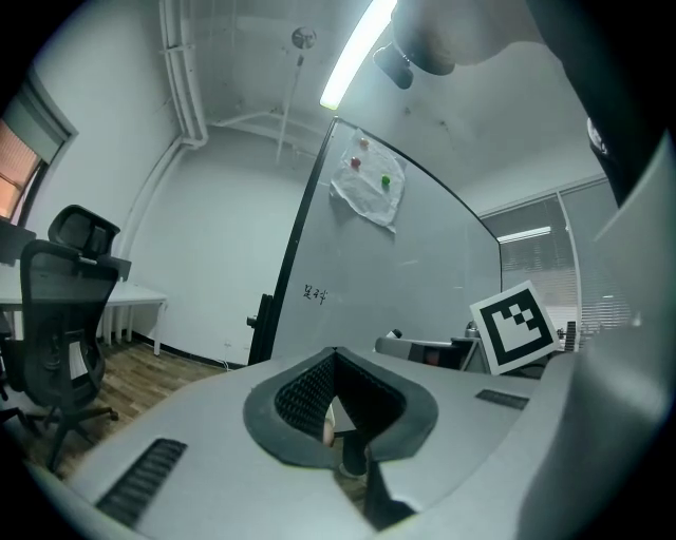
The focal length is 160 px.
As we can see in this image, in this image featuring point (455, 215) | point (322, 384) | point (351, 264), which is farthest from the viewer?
point (455, 215)

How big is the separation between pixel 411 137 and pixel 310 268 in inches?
108.70

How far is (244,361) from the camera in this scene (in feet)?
5.69

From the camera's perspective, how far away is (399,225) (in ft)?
1.38

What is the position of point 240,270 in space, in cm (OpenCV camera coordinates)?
(-118.9, 1.3, 181.9)

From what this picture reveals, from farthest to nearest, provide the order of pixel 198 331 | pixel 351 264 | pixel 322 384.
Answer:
pixel 198 331, pixel 351 264, pixel 322 384

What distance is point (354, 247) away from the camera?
1.186ft

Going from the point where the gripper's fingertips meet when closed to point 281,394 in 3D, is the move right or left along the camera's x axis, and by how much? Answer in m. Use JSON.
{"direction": "left", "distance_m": 0.031}

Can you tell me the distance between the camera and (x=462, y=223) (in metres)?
0.57

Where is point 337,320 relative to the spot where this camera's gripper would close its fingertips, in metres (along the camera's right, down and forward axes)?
(-0.003, 0.055, 0.219)

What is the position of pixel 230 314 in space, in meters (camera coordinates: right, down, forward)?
(-1.295, 0.564, 1.727)

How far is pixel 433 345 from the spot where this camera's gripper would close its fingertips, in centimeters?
9.7

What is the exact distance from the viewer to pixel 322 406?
8.2cm

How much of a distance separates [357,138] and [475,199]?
206.6cm

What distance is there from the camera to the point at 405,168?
0.47m

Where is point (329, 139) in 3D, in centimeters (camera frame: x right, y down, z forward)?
(-1.8, -36.9, 37.7)

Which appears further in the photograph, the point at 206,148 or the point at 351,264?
the point at 206,148

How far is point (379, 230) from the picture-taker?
1.290 feet

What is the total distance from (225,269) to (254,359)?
6.317 ft

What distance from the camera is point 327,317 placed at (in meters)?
0.32

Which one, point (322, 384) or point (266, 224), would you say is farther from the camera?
point (266, 224)

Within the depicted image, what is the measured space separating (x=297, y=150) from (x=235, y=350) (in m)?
3.12

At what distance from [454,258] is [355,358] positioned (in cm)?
61.1

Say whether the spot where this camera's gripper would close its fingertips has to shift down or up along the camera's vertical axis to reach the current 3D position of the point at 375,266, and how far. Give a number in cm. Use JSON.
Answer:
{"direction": "up", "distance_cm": 6.1}

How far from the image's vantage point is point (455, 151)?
1748 mm

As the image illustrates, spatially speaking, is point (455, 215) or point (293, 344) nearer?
point (293, 344)

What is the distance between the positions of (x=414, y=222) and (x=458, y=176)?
92.85 inches
